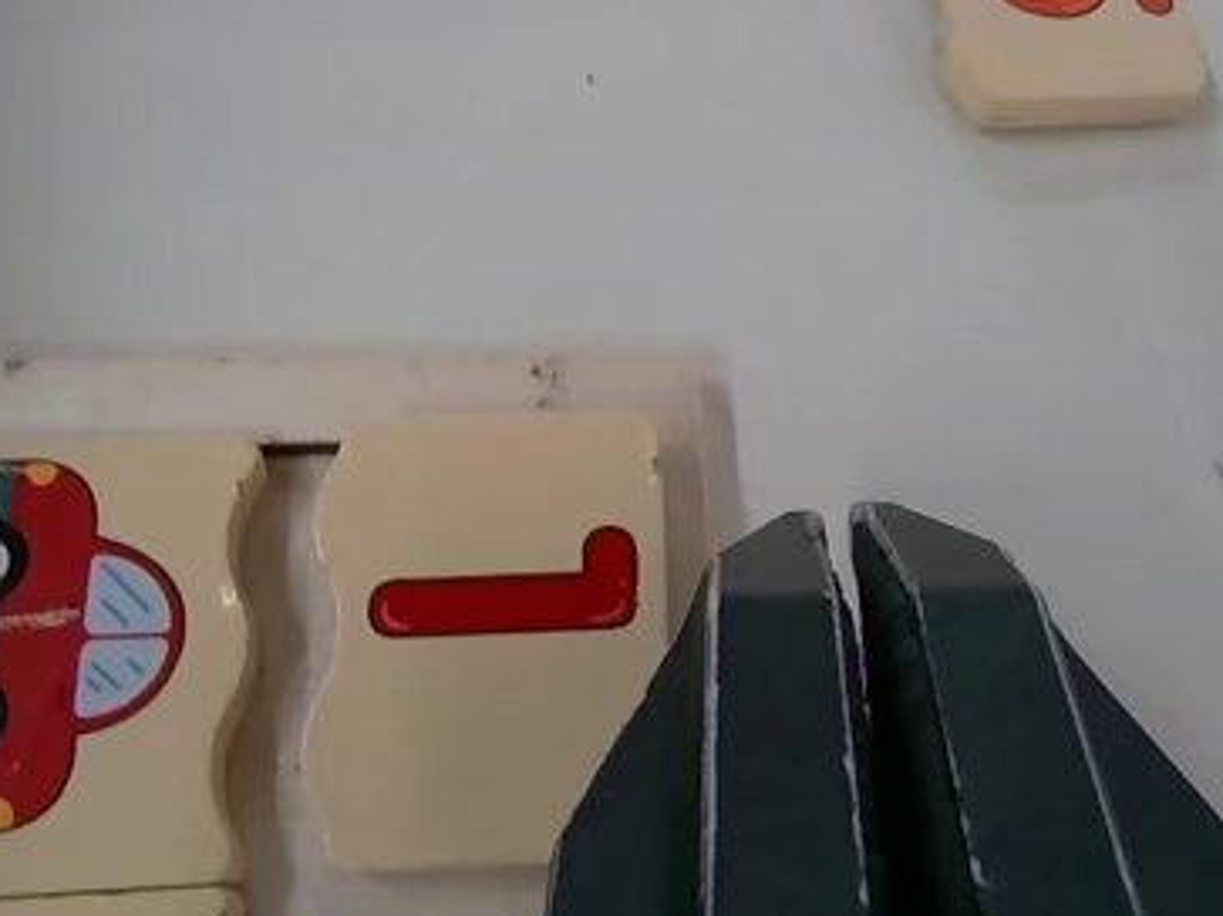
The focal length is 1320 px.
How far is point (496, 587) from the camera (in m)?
0.103
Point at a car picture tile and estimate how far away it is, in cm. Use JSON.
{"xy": [62, 638], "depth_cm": 9.9}
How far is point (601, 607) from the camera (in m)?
0.103
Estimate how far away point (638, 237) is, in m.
0.121
